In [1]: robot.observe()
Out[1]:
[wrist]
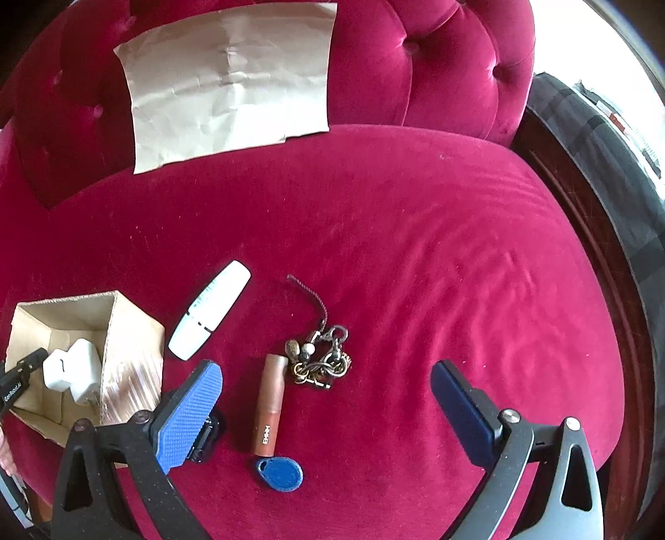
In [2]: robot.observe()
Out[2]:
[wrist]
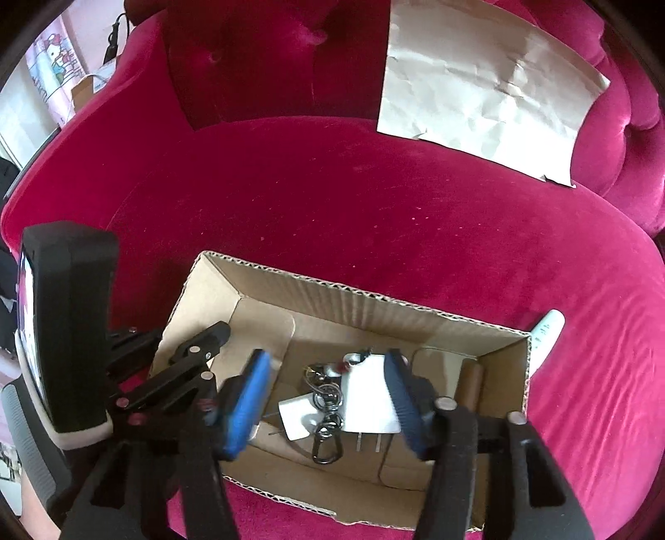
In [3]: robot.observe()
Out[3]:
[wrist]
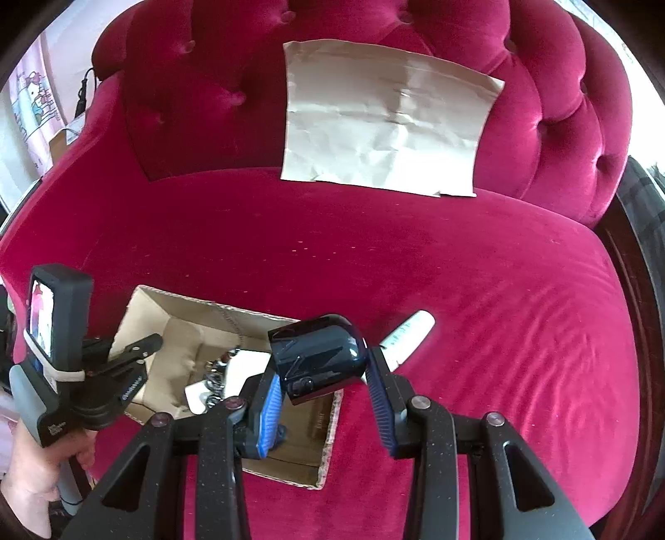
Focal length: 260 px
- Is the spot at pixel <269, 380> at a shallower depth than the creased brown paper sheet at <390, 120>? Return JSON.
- {"answer": true}
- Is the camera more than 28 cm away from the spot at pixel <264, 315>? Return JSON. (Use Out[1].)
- {"answer": false}
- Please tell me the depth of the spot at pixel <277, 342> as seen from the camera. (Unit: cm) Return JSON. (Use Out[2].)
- {"answer_cm": 19.0}
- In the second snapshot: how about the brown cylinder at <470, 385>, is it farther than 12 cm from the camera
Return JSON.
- {"answer": true}
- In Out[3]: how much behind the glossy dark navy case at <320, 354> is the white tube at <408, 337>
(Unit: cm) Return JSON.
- {"answer_cm": 12.3}
